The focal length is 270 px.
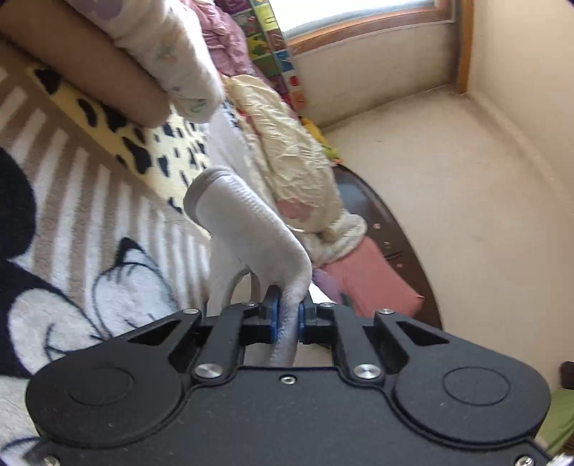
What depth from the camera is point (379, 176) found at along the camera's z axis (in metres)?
1.741

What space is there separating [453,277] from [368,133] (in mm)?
1241

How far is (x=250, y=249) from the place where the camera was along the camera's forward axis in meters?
0.137

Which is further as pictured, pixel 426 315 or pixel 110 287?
pixel 426 315

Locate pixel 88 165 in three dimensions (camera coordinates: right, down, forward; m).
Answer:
(-0.143, -0.046, 0.147)

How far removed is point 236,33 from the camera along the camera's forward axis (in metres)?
1.029

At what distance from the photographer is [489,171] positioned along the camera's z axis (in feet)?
4.852

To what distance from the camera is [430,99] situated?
188.3 centimetres

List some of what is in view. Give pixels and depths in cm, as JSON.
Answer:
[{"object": "pale garment", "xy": [248, 222], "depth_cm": 13.5}]

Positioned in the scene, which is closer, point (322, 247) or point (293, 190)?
point (293, 190)

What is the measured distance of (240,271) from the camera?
0.147 meters

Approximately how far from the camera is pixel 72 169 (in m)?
0.131

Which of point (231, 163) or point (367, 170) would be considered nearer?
point (231, 163)

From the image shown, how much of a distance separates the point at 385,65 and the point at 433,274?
5.099 ft

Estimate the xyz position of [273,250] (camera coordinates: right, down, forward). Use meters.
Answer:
(-0.008, 0.010, 0.137)

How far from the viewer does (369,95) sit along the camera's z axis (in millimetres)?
1896

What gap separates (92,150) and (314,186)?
986 mm

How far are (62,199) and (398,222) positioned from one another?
1.641 meters
